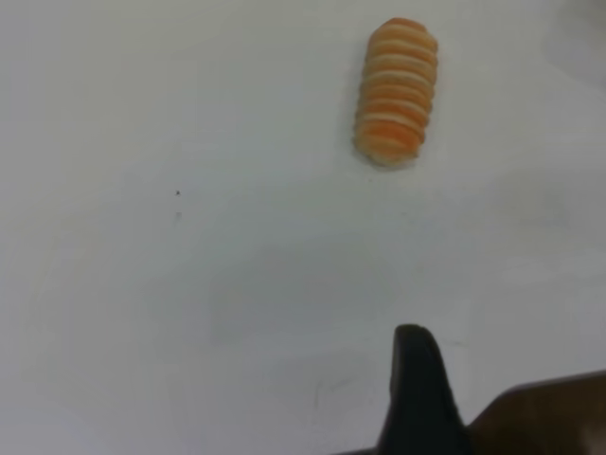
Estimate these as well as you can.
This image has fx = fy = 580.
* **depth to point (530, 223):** 0.455 m.
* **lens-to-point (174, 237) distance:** 0.462 m.
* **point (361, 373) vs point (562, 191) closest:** Point (361, 373).
